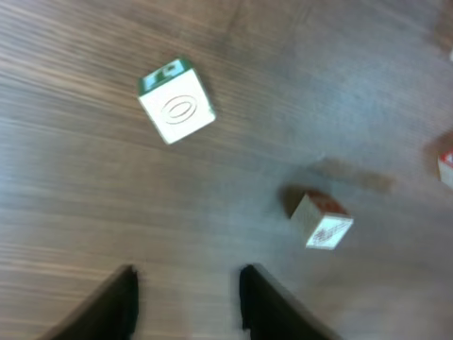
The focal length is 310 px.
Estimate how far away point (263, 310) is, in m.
0.073
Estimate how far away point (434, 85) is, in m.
0.213
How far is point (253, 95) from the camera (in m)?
0.191
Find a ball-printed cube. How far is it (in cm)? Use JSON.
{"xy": [172, 98], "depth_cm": 15.1}
